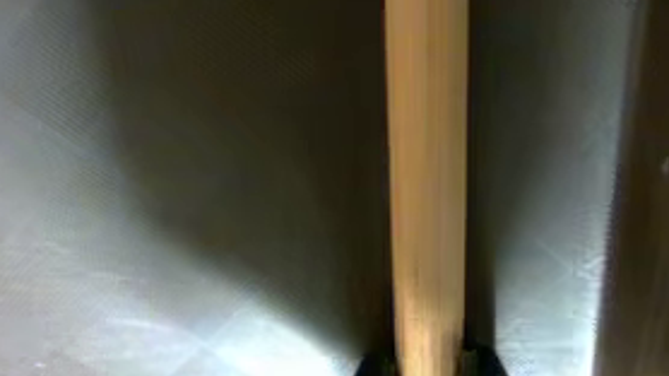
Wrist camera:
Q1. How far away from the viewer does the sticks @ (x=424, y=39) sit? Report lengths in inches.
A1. Close to 2.9in.

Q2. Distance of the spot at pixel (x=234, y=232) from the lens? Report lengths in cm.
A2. Around 9.1cm.

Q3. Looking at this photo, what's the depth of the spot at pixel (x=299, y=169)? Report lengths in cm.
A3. It's roughly 8.6cm from the lens.

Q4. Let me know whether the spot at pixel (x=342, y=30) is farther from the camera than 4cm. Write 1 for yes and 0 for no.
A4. 1

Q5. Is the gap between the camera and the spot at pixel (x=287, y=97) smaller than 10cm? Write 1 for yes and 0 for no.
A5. 1

